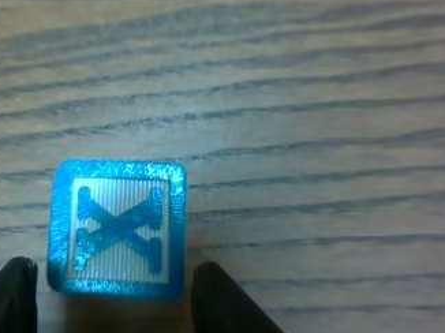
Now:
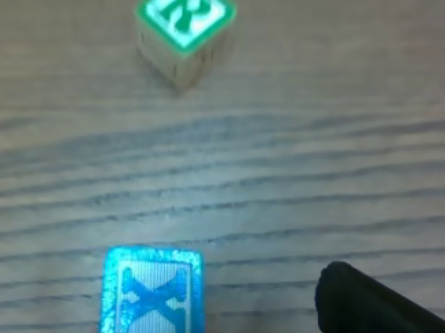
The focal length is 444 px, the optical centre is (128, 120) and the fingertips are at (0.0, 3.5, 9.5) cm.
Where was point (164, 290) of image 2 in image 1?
[133, 215]
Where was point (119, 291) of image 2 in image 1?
[74, 217]
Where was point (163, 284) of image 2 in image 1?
[131, 207]
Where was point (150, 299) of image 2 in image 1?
[115, 227]
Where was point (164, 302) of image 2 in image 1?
[133, 230]
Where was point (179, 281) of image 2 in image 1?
[153, 204]
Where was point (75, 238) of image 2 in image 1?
[27, 156]
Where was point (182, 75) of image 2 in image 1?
out of view
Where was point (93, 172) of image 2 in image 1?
[49, 76]
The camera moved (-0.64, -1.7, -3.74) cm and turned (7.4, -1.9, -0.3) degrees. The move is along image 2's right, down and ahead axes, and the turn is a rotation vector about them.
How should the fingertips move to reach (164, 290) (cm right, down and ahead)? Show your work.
In image 1: (133, 215)
Lens distortion: small
With the camera's turn undone = (133, 215) rotated by (-7.4, 1.9, 0.3) degrees = (148, 277)
Parallax in x = 148 - 164 = -16 px
Pixels from centre = 148 - 128 = 20 px
Depth = (focal length * move right - pixels from centre * move ahead) / parallax = (444 * (-0.64) - 20 * (-3.74)) / (-16) = (-284.16 - (-74.8)) / (-16) = -209.36 / (-16) = 13.1 cm
Right of the camera = (x - centre x) * depth / focal length = (164 - 128) * 13.1 / 444 = 1.1 cm
Down from the camera = (y - centre y) * depth / focal length = (290 - 120) * 13.1 / 444 = 5.0 cm
From the fingertips = (right, down, depth) - fingertips = (1.1, 5.0, 13.1) - (0.0, 3.5, 9.5) = (1.1, 1.5, 3.6) cm
Between the fingers? no
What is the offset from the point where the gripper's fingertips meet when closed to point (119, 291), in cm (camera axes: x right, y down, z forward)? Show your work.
In image 1: (74, 217)
Lens distortion: small
With the camera's turn undone = (74, 217) rotated by (-7.4, 1.9, 0.3) degrees = (86, 278)
Parallax in x = 86 - 119 = -33 px
Pixels from centre = 86 - 128 = -42 px
Depth = (focal length * move right - pixels from centre * move ahead) / parallax = (444 * (-0.64) - (-42) * (-3.74)) / (-33) = (-284.16 - 157.08) / (-33) = -441.24 / (-33) = 13.4 cm
Right of the camera = (x - centre x) * depth / focal length = (119 - 128) * 13.4 / 444 = -0.3 cm
Down from the camera = (y - centre y) * depth / focal length = (291 - 120) * 13.4 / 444 = 5.2 cm
From the fingertips = (right, down, depth) - fingertips = (-0.3, 5.2, 13.4) - (0.0, 3.5, 9.5) = (-0.3, 1.7, 3.9) cm
Between the fingers? no
